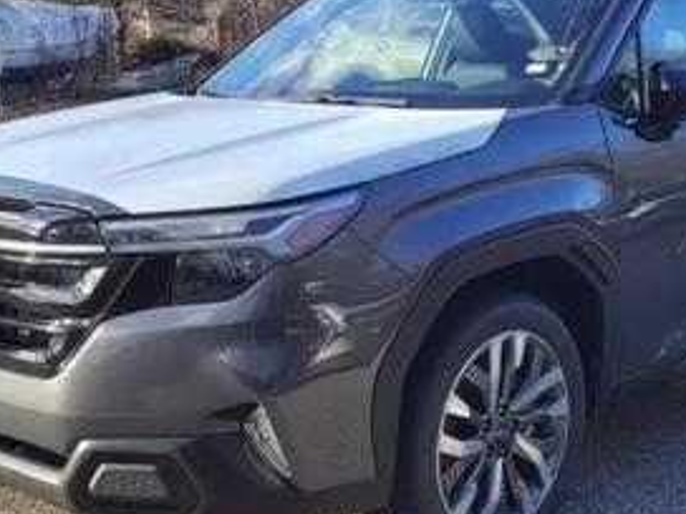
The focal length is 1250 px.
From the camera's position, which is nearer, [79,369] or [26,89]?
[79,369]

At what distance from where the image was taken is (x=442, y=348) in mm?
3414

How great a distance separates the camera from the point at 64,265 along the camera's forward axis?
3.11 meters

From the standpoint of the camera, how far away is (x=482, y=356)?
3.53m

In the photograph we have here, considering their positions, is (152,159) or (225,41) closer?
(152,159)

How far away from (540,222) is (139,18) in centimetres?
2411

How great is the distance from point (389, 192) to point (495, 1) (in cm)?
131

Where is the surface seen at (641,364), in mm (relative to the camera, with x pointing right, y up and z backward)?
(971, -348, -4009)

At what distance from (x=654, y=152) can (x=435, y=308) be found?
1.09 meters

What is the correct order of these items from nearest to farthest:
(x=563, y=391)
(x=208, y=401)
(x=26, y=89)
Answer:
(x=208, y=401) < (x=563, y=391) < (x=26, y=89)

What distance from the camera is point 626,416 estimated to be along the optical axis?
16.4ft

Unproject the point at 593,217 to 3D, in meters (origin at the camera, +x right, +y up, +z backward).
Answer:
(0.76, 0.12, -3.74)

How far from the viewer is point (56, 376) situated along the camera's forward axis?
3116 mm

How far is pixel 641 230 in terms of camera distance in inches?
154

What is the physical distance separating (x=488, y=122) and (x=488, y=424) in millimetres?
872

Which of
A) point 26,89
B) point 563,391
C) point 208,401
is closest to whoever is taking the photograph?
point 208,401

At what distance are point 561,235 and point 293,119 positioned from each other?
0.87m

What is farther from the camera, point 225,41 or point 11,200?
point 225,41

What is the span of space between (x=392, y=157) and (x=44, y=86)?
20634mm

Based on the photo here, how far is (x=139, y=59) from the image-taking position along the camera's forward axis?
25.8m

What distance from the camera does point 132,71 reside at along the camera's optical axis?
24.8m

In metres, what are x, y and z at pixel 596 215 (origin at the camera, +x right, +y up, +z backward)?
(0.77, 0.13, -3.74)

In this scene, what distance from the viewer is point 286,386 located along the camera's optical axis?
121 inches
